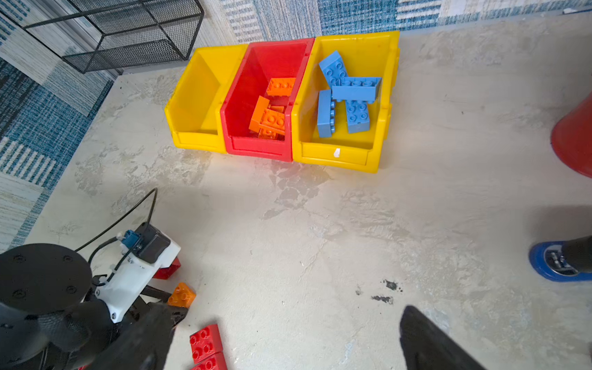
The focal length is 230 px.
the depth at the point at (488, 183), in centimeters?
29.8
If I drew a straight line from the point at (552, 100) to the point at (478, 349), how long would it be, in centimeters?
30.6
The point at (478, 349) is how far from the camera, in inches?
9.4
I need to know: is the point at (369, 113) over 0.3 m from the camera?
Yes.
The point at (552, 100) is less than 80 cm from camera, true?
Yes.
